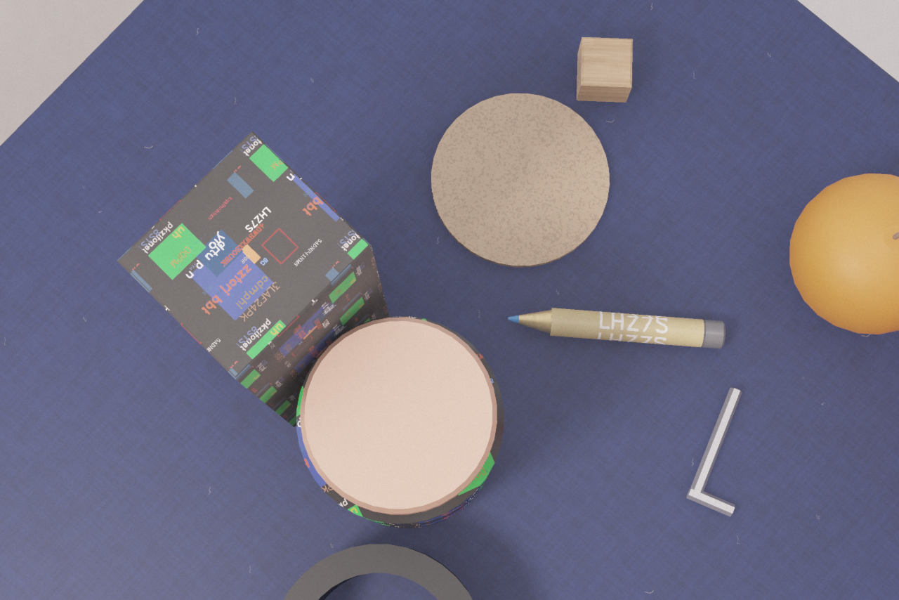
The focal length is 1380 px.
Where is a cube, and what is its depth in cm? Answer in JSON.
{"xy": [604, 69], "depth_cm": 71.6}
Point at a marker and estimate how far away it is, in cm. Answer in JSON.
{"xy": [626, 327], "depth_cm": 70.4}
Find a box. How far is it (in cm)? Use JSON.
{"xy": [259, 272], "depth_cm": 52.1}
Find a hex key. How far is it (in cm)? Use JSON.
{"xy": [711, 456], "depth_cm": 70.1}
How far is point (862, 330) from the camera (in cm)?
67.8
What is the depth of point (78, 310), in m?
0.720
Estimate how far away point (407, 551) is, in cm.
65.1
